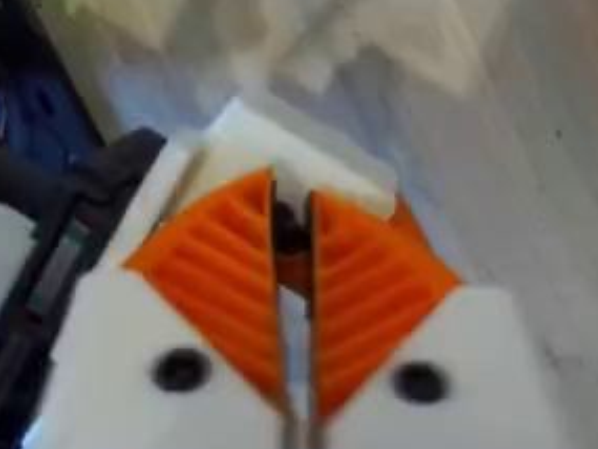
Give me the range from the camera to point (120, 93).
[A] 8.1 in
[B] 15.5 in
B
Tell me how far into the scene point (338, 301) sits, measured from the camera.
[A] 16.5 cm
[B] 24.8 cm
A
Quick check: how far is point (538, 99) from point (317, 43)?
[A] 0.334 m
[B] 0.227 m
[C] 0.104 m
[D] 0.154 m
C
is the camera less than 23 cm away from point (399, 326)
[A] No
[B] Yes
B
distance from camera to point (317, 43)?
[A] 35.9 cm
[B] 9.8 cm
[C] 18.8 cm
A
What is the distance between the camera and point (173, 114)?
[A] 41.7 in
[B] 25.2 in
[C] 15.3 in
C
